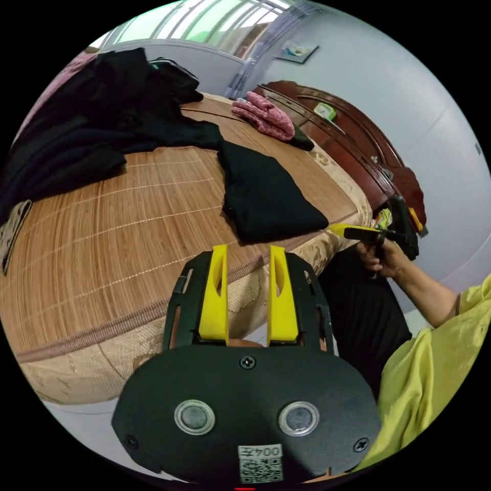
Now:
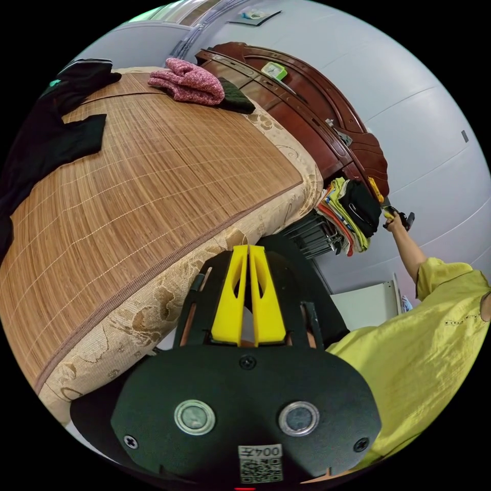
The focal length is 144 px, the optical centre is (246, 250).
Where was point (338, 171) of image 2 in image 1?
[384, 203]
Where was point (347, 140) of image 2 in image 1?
[389, 175]
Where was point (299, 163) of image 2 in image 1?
[353, 196]
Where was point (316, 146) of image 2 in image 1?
[365, 181]
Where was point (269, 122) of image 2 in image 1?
[326, 159]
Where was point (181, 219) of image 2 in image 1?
hidden
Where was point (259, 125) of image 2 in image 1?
[318, 161]
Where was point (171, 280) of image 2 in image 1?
[305, 253]
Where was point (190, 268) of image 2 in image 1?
[313, 250]
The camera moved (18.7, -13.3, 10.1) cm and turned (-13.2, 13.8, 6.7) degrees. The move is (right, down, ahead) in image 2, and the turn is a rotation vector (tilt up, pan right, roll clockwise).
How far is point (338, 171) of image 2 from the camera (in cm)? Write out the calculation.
Same point in image 1: (384, 203)
Lens distortion: too large to triangulate
Depth by eye: about 87.2 cm
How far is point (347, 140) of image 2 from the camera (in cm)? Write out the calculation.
Same point in image 1: (389, 175)
Lens distortion: too large to triangulate
Depth by eye: about 79.0 cm
